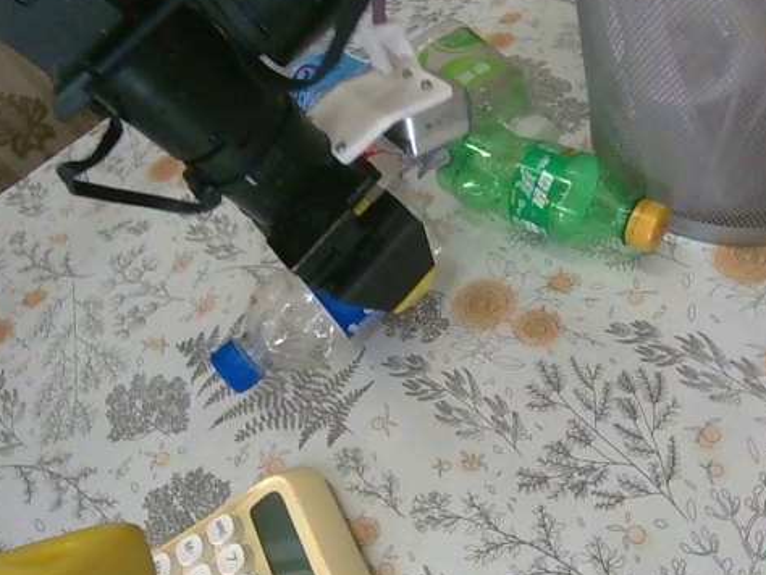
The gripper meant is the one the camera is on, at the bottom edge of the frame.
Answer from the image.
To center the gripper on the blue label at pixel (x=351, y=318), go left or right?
Left.
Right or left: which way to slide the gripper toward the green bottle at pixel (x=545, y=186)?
Right.
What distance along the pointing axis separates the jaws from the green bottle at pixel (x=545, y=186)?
321 mm.
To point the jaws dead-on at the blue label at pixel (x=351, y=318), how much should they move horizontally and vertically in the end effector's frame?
Left by 65 mm; down by 96 mm.
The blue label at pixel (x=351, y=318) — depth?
387 mm.
